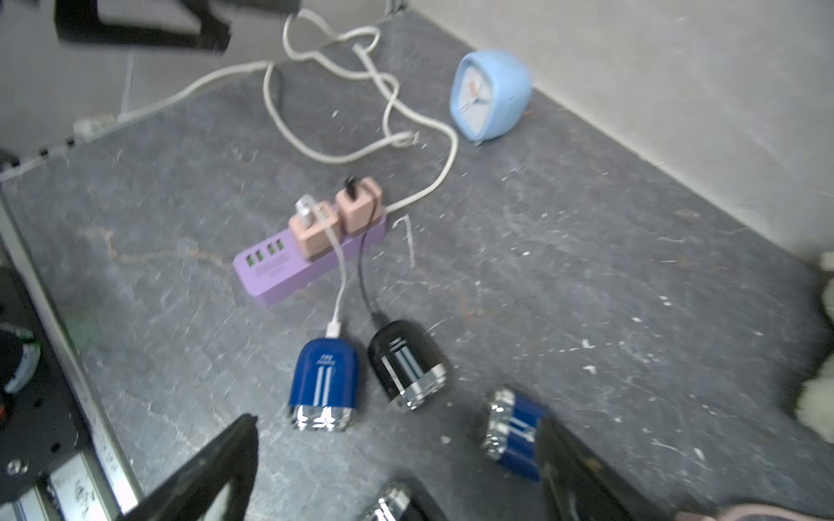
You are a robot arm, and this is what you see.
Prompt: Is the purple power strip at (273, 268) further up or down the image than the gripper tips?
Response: up

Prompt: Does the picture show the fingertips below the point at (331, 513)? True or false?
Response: false

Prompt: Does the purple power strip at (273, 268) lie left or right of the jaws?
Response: left

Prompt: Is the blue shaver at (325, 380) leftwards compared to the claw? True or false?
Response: true

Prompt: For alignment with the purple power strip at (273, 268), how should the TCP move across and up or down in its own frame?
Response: 12.5 centimetres to the left and 4.4 centimetres down

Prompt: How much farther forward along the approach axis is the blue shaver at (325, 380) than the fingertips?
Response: ~11.1 centimetres

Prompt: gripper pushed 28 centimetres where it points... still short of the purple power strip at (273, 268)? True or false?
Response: false

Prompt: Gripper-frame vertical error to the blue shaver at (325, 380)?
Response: 10.2 centimetres down

